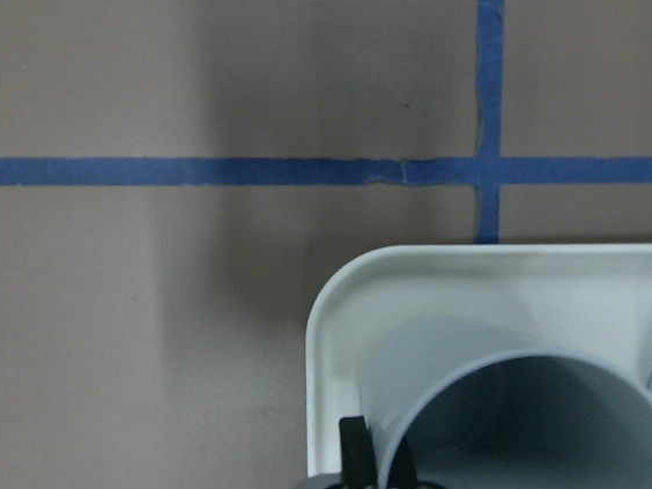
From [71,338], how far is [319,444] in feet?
0.34

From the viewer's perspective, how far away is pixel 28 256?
201 mm

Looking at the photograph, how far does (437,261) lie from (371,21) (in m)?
0.09

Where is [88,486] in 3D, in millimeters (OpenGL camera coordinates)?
(-94, -96, -213)

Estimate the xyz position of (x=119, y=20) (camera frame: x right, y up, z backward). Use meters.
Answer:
(-0.073, 0.079, -0.193)

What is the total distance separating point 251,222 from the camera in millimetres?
204

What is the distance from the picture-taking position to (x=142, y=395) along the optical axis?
0.691 ft

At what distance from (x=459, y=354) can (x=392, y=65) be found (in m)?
0.11

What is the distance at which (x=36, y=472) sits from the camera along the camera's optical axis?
0.21 m

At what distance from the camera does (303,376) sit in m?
0.21

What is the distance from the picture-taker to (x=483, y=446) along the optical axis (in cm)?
20.4

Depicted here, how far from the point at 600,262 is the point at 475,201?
53 millimetres

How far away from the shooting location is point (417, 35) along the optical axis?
0.650ft

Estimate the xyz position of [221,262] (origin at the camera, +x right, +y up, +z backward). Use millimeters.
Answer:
(-40, -7, -205)

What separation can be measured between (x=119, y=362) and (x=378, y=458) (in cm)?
12.1

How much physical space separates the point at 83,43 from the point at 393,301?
0.477 feet

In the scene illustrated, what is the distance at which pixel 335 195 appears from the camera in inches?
8.03

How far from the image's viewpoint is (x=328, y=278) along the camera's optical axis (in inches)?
8.12
